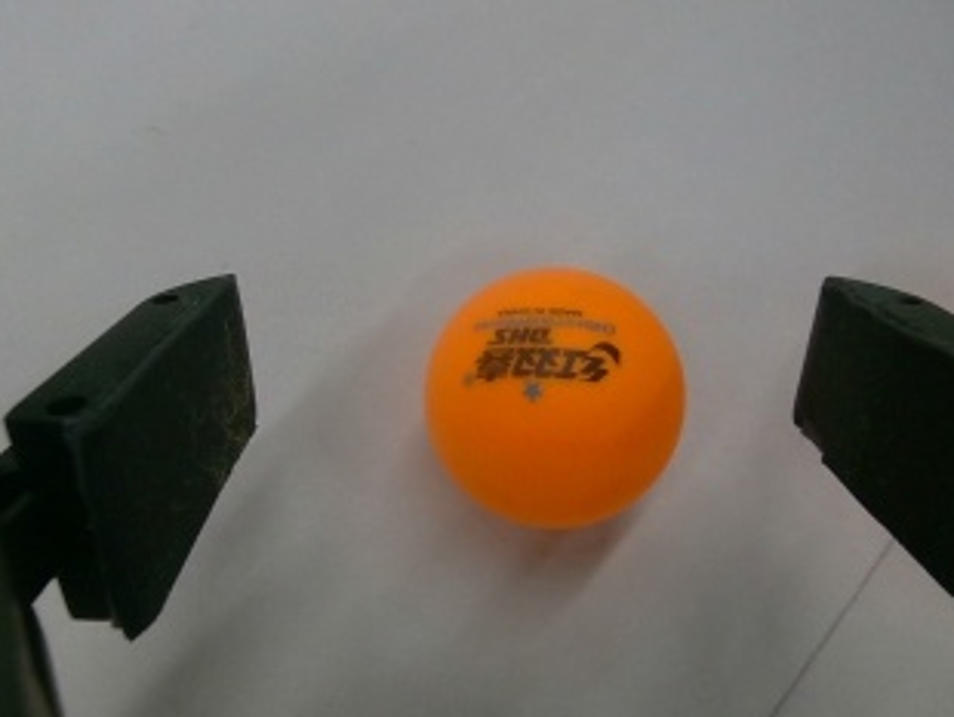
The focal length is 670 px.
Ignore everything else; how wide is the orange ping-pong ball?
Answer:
3.6 cm.
